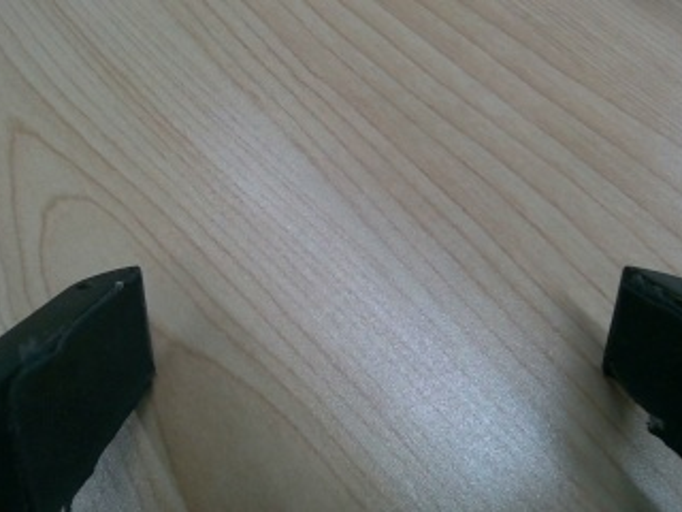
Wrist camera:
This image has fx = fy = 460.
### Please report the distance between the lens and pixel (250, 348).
Approx. 9.8 cm

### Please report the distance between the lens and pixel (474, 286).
Approx. 10.4 cm

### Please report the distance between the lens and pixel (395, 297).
Approx. 10.3 cm

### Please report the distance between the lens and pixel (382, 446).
Approx. 9.0 cm

